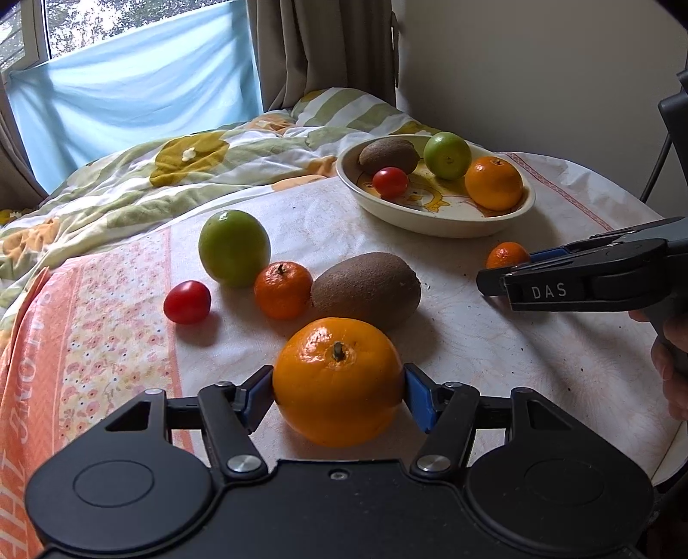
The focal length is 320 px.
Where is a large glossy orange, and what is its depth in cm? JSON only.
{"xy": [339, 381], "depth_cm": 11.8}
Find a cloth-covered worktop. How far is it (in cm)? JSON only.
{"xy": [495, 344], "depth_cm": 18.6}
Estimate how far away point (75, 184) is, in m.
0.84
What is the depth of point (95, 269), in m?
0.26
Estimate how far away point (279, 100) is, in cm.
111.9
